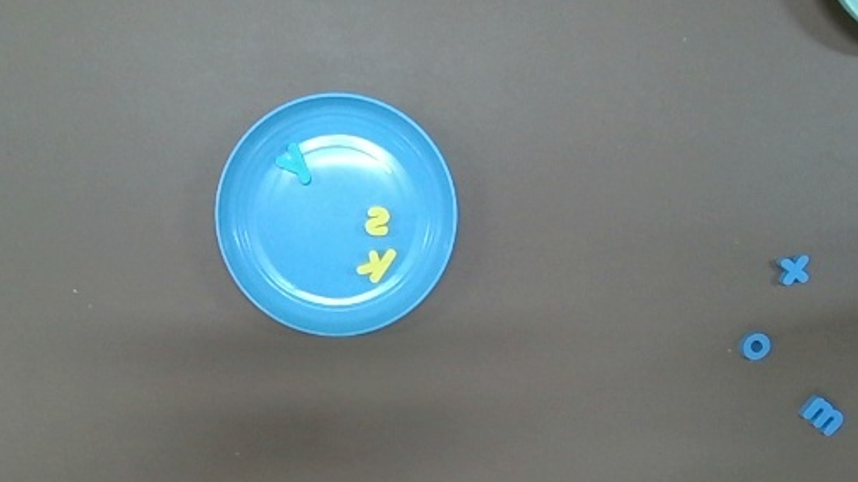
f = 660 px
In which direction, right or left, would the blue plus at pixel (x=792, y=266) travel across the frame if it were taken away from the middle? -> Right
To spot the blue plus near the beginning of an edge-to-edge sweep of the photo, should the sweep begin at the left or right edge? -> Right
